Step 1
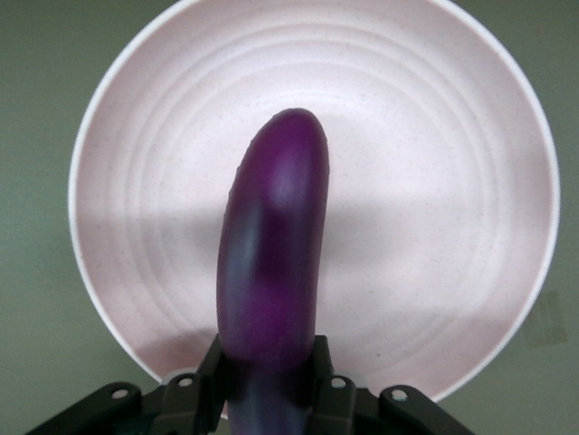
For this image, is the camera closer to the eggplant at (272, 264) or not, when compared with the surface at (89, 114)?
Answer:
Yes.
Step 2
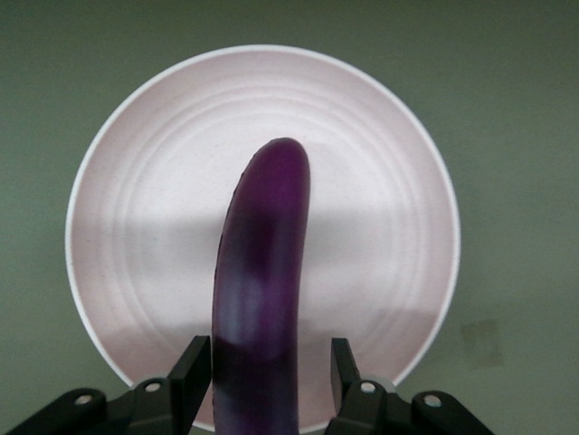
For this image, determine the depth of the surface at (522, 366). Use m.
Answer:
0.208 metres.
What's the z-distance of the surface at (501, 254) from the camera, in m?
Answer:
0.206 metres.
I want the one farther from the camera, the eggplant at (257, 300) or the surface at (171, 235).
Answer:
The surface at (171, 235).
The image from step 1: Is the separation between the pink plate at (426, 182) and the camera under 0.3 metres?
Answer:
Yes.
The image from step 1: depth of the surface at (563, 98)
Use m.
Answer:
0.182 metres.
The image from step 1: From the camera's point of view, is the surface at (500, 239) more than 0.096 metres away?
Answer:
Yes.
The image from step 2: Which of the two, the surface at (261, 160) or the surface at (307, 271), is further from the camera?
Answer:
The surface at (307, 271).
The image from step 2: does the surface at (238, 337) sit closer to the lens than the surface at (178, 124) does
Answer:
Yes.
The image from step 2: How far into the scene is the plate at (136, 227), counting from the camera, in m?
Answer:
0.191 metres.
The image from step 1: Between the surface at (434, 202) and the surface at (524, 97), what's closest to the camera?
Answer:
The surface at (524, 97).
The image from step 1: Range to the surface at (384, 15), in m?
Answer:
0.154 metres.
